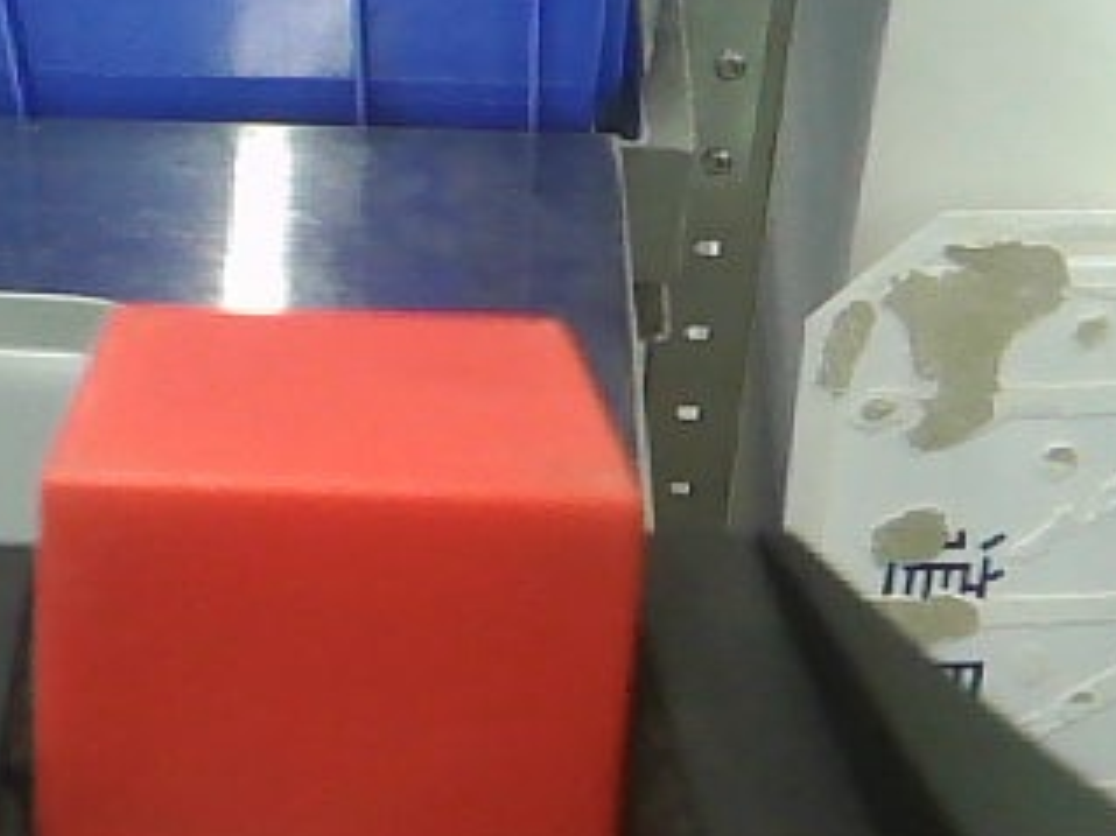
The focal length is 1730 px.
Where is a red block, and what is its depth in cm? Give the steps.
Pixel: (341, 568)
Endpoints: (35, 648), (629, 673)
Apparent span = √((629 - 35)² + (673 - 648)²) = 595 px
Actual span ≈ 3.3 cm
Depth = focal length · actual span / apparent span = 1730 · 3.3 / 595 = 9.6 cm
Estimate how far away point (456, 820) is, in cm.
9.9
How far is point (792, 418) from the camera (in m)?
0.970
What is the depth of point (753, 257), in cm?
83.2
